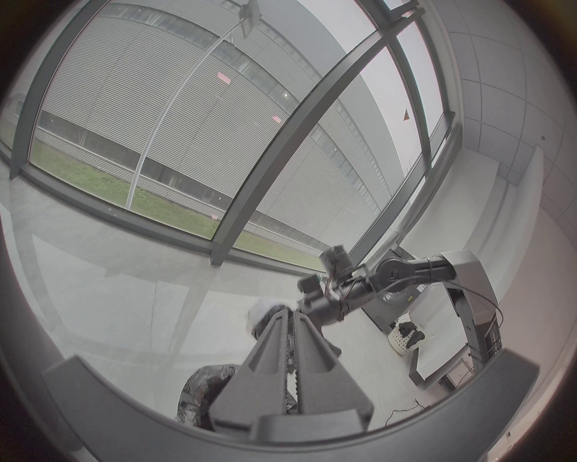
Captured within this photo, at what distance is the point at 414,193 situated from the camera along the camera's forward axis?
162.7 cm

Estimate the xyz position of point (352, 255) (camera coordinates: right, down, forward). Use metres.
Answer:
(0.751, 0.288, 1.755)

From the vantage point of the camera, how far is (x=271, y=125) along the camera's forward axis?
2.340ft

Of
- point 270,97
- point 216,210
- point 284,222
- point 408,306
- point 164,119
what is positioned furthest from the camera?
point 408,306

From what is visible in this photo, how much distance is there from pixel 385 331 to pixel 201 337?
1891 millimetres

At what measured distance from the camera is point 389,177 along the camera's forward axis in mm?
1361

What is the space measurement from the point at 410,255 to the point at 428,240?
0.401 metres

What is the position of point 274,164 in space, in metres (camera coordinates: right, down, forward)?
(-0.069, -0.316, 0.699)

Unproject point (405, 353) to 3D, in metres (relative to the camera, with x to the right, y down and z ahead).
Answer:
(1.202, 1.263, 1.097)

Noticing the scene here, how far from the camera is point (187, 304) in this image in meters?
0.540

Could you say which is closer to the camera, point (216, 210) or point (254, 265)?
point (216, 210)

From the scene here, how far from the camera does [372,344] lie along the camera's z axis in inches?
42.61

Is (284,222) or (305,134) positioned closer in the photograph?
(305,134)

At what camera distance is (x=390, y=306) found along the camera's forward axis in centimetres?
142.5

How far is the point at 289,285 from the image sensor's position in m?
1.175

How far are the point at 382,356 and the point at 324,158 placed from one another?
1643mm

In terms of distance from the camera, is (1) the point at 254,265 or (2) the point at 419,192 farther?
(2) the point at 419,192

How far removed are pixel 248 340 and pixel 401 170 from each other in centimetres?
198.4

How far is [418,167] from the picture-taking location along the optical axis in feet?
4.762

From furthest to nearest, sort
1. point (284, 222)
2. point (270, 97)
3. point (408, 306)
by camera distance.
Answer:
point (408, 306) → point (284, 222) → point (270, 97)

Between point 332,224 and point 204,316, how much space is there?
3.817 feet

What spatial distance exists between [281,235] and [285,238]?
0.177 feet

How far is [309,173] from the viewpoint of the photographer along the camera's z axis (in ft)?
3.115
